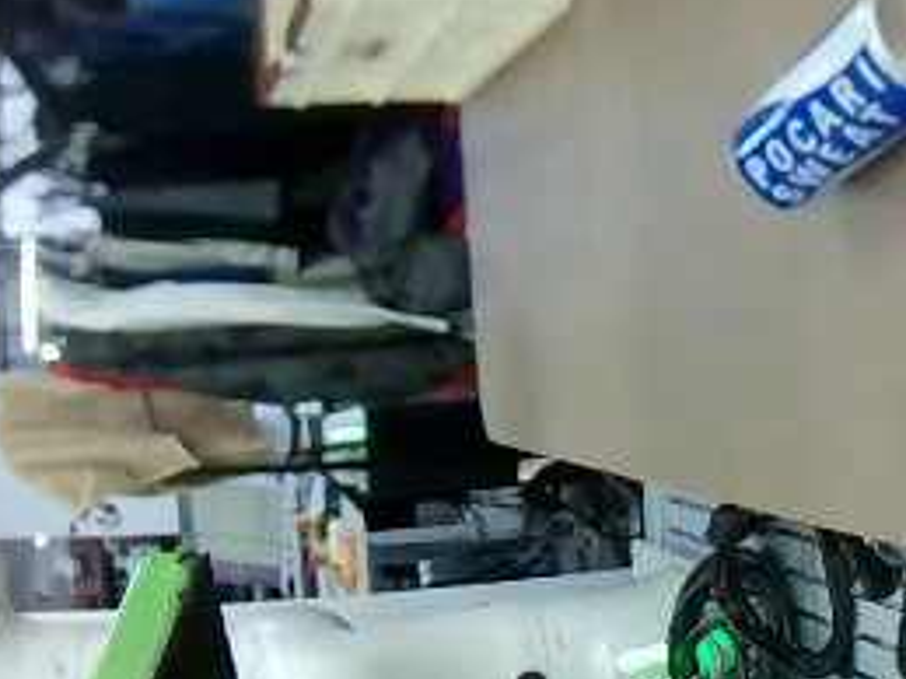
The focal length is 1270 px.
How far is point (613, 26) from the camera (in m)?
0.885
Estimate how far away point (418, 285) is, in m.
2.040
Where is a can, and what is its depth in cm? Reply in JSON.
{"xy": [904, 50], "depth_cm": 49.7}
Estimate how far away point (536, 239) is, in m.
1.071
